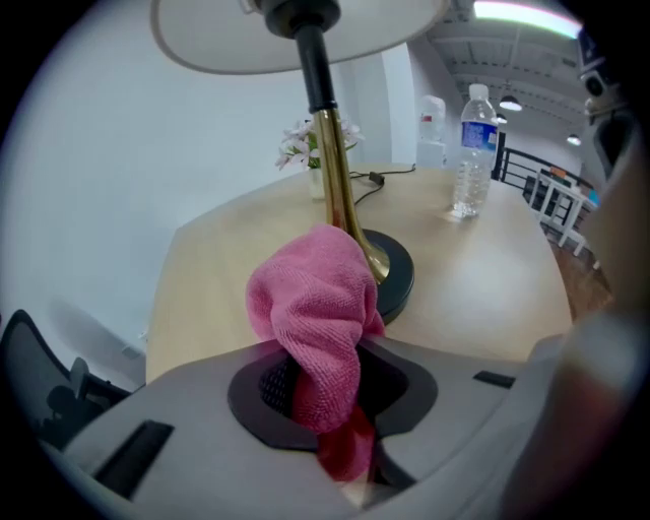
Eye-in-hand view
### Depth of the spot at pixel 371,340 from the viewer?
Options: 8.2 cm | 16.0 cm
8.2 cm

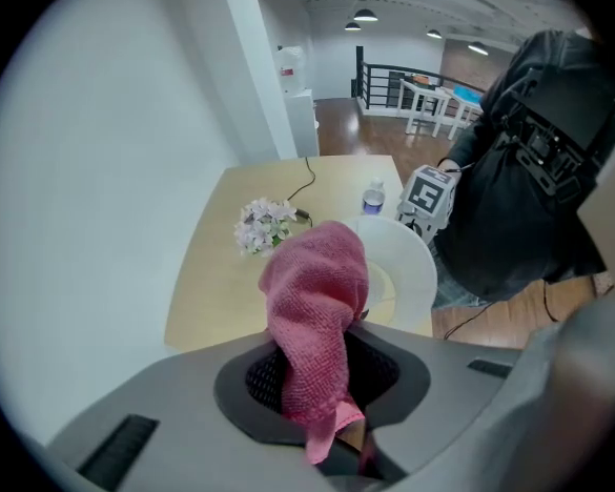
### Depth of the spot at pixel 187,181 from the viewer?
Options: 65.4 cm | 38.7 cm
65.4 cm

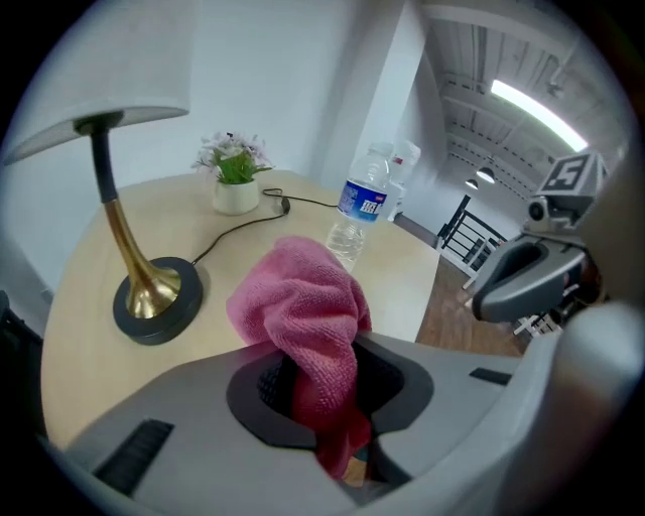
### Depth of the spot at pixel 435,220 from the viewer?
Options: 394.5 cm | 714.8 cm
394.5 cm

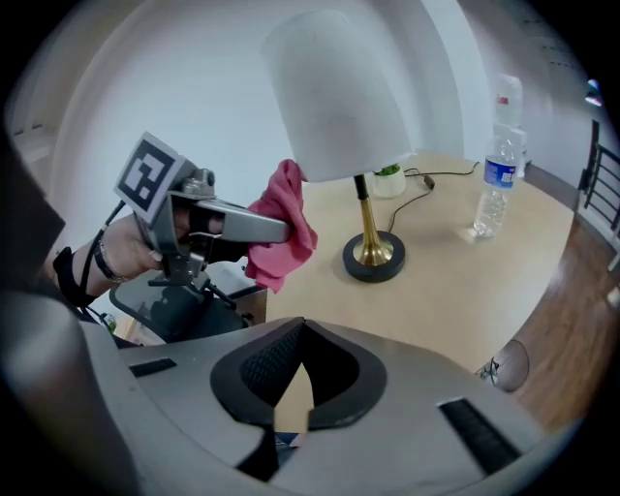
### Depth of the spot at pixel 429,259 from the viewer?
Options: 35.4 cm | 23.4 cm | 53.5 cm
23.4 cm

